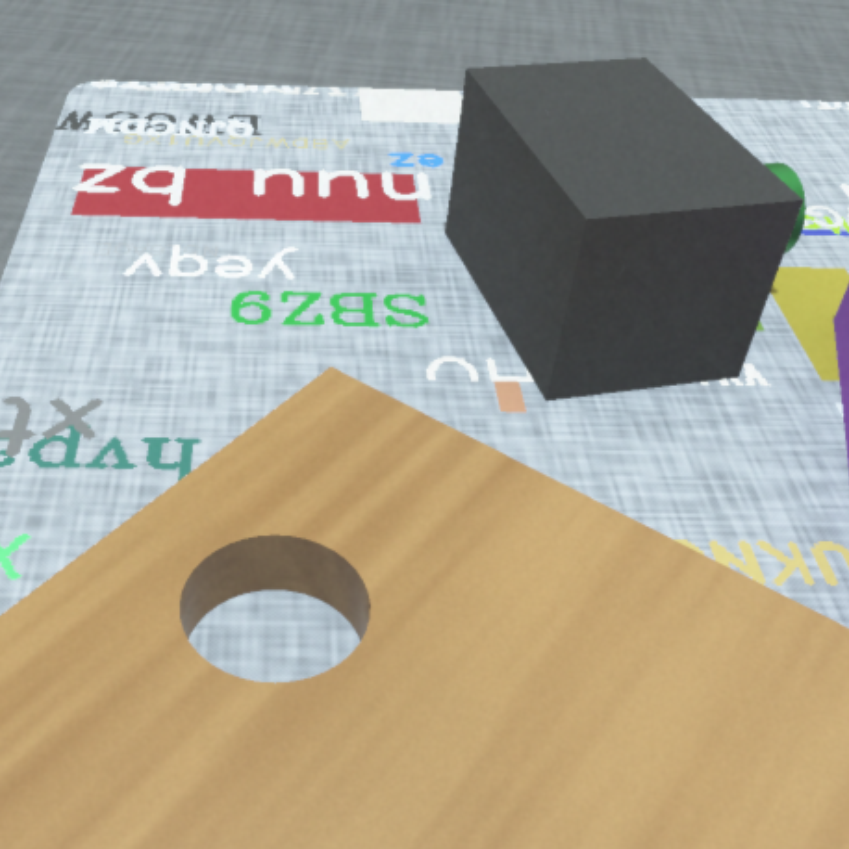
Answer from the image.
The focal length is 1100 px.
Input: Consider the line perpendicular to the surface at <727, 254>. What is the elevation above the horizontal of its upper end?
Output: 0°
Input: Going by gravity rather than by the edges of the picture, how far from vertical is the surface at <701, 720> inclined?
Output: 90°
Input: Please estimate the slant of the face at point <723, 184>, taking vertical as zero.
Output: 90°
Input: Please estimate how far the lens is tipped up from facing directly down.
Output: 50°
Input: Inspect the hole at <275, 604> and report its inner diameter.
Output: 1.2 in
